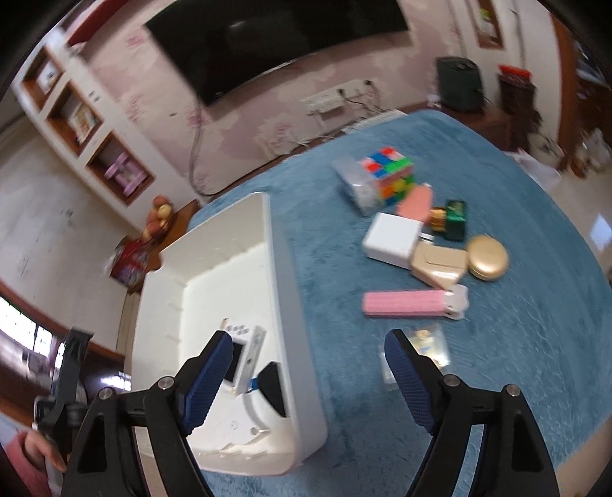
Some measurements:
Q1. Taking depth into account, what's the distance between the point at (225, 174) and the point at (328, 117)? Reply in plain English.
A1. Roughly 65.6 centimeters.

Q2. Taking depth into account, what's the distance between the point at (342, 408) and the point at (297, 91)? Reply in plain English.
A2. Roughly 125.1 centimeters.

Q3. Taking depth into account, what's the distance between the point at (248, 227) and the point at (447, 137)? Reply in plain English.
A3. Roughly 39.9 centimeters.

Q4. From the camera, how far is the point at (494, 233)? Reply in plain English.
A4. Roughly 22.6 centimeters.

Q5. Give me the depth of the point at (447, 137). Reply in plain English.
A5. Maybe 33.8 centimeters.

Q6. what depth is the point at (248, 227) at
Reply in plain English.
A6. 34.5 centimeters.

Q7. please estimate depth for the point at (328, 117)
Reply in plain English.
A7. The camera is 105.8 centimeters from the point at (328, 117).

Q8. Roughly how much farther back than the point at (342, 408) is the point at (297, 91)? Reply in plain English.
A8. My estimate is 71.0 centimeters.

